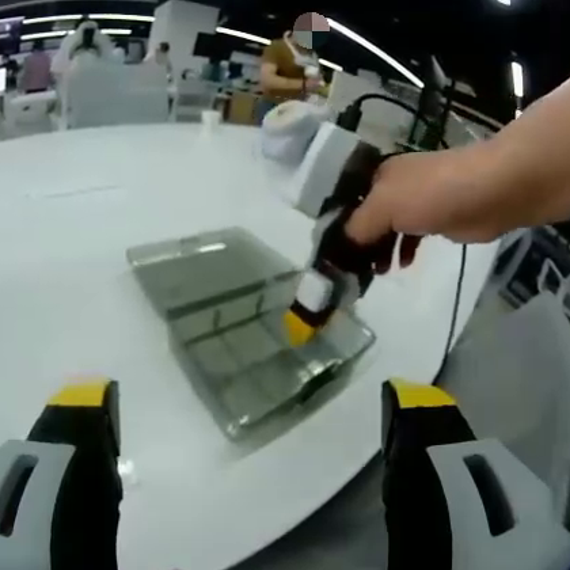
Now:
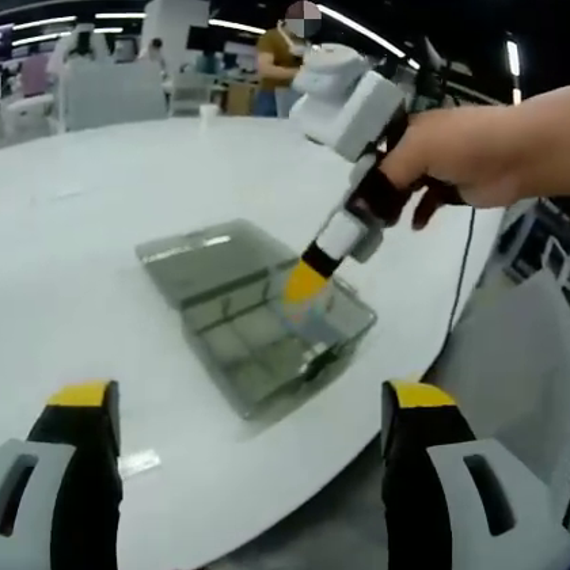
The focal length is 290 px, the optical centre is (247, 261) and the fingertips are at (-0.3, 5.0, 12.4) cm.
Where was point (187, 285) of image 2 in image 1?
[178, 294]
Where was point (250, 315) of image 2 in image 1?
[242, 329]
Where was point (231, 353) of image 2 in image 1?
[221, 369]
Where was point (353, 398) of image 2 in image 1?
[350, 418]
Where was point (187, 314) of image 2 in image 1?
[176, 324]
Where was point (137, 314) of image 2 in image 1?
[124, 321]
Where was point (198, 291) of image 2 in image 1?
[189, 300]
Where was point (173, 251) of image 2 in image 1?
[164, 257]
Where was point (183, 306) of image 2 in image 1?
[172, 315]
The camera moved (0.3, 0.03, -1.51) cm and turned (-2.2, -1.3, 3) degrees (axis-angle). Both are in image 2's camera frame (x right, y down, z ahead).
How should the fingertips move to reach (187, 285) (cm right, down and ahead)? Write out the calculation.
Match in image 1: (178, 294)
Lens distortion: small
Corrected for the turn = (178, 294) rotated by (2.2, 1.3, -3) degrees = (187, 286)
Parallax in y = 286 - 285 = 1 px, too small to triangulate
Depth by eye ≈ 29.7 cm
Right of the camera ≈ -6.2 cm
Down from the camera ≈ 2.6 cm
From the fingertips = (right, down, depth) - fingertips = (-6.2, 2.6, 29.7) - (-0.3, 5.0, 12.4) = (-5.9, -2.4, 17.3) cm
Between the fingers? no
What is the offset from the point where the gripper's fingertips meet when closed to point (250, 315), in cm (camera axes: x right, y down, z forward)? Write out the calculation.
Match in image 1: (242, 329)
Lens distortion: small
Corrected for the turn = (242, 329) rotated by (2.2, 1.3, -3) degrees = (252, 317)
Parallax in x = 252 - 250 = 2 px, too small to triangulate
Depth by eye ≈ 31.2 cm
Right of the camera = (x - centre x) × depth / focal length = (250 - 247) × 31.2 / 290 = 0.3 cm
Down from the camera = (y - centre y) × depth / focal length = (315 - 261) × 31.2 / 290 = 5.8 cm
From the fingertips = (right, down, depth) - fingertips = (0.3, 5.8, 31.2) - (-0.3, 5.0, 12.4) = (0.6, 0.8, 18.8) cm
Between the fingers? no
